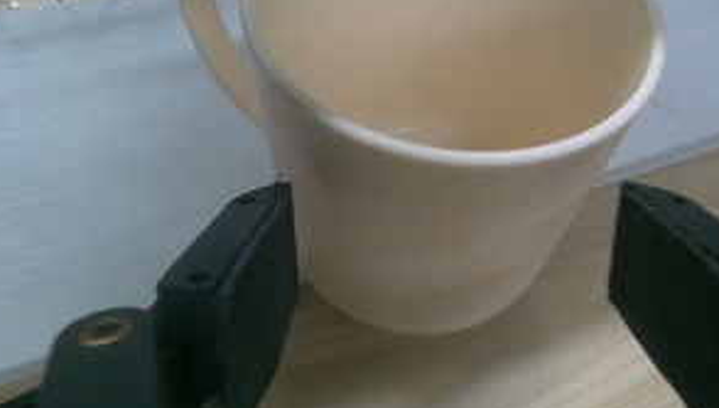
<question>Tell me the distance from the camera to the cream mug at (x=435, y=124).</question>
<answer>about 0.194 m</answer>
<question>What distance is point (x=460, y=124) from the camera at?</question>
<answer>about 0.192 m</answer>
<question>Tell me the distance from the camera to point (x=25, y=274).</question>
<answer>about 0.172 m</answer>
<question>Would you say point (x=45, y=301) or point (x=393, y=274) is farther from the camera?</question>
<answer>point (x=45, y=301)</answer>
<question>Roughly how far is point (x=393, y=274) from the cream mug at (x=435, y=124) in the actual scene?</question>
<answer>about 0.076 m</answer>
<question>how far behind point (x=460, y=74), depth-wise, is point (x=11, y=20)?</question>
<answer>about 0.051 m</answer>
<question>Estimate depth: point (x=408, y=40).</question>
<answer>about 0.172 m</answer>
